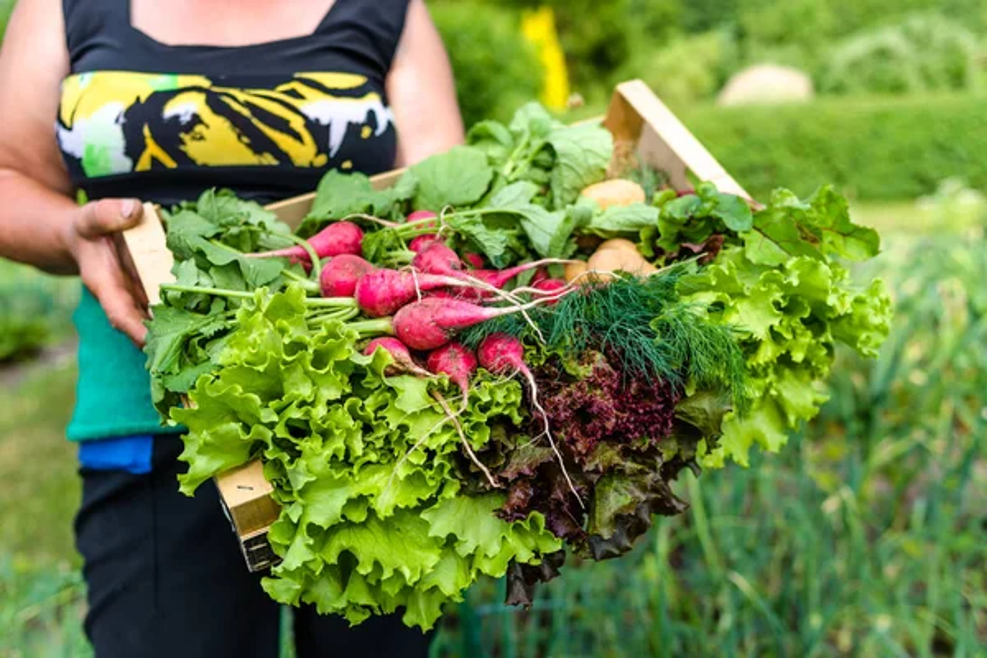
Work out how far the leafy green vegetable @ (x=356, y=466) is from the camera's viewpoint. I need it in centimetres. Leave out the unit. 96.3
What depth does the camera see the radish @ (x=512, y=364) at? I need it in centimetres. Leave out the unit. 98.9
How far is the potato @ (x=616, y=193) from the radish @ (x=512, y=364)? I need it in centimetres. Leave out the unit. 26.7
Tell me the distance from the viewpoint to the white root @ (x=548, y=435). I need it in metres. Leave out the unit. 0.970
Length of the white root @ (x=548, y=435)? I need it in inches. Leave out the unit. 4.4
